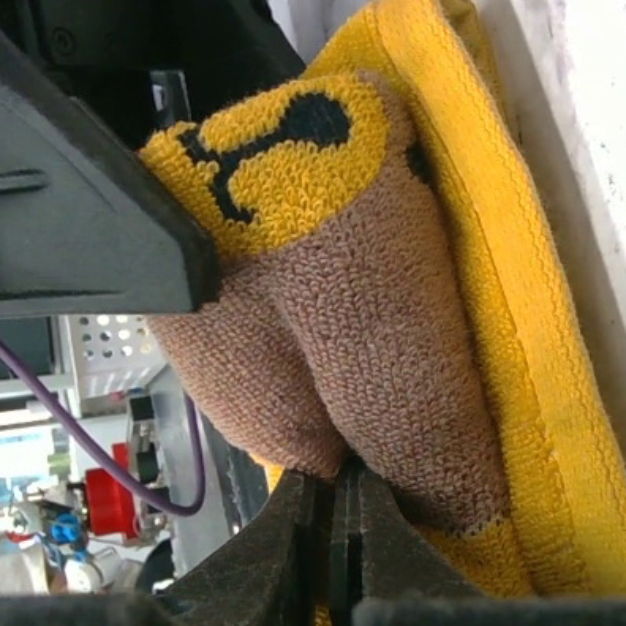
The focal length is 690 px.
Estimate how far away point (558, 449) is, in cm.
10.9
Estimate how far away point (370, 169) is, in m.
0.113
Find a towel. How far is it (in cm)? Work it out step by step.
Pixel: (381, 346)
Endpoints: (198, 404), (564, 282)
Size in the image = √((564 − 198)² + (404 − 282)²) = 386 px
Real size ≈ 7.0 cm
Distance from the camera = focal length × real size / size in the image = 690 × 7.0 / 386 = 12.5 cm
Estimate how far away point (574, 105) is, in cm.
11.1
